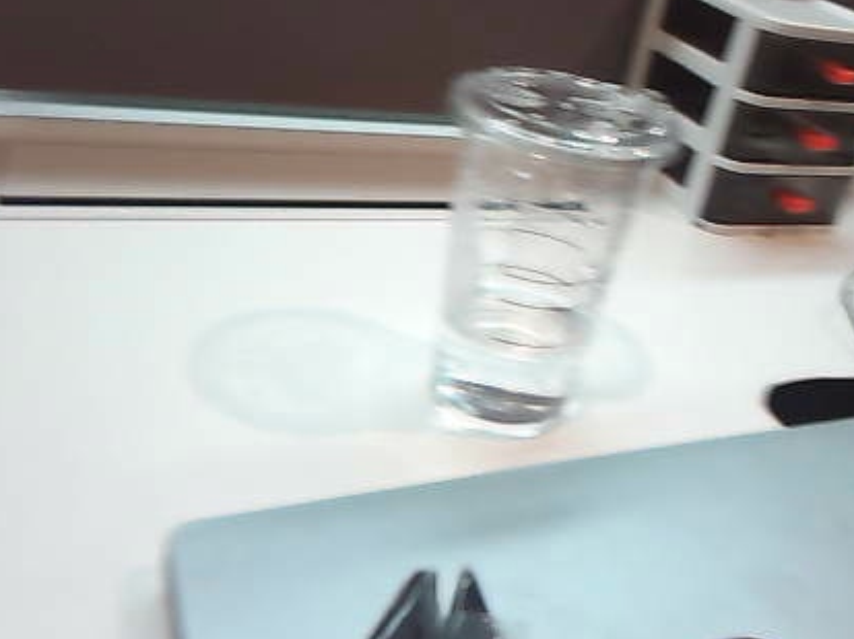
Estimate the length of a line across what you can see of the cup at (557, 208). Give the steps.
Actual span ~ 15.6 cm
Endpoints: (545, 427), (565, 75)
Apparent span = sqrt((565 - 545)**2 + (427 - 75)**2) = 353 px
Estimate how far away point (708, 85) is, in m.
0.68
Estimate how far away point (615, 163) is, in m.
0.35
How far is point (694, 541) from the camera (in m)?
0.34
